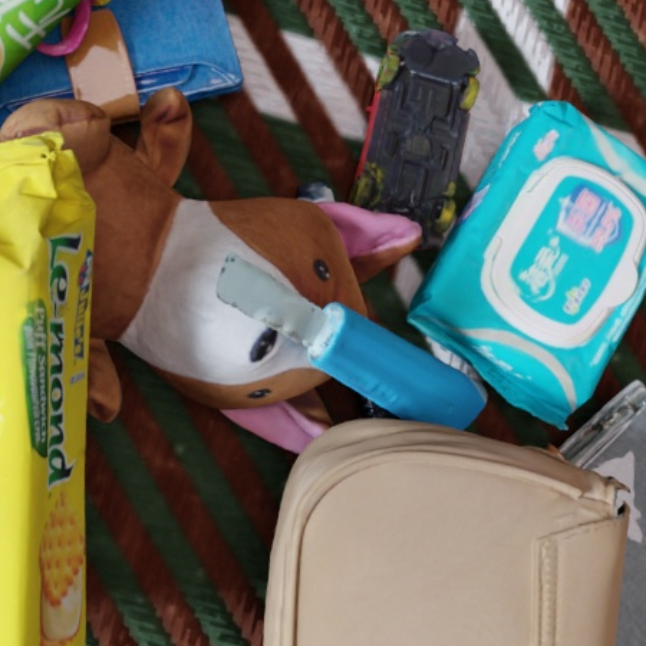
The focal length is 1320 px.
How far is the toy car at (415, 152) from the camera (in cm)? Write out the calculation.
Opposite edges: (441, 31), (402, 216)
True span ~ 9.1 cm
Apparent span = sqrt((441 - 402)**2 + (216 - 31)**2) = 189 px
Depth = focal length * true span / apparent span = 1320 * 9.1 / 189 = 63.6 cm
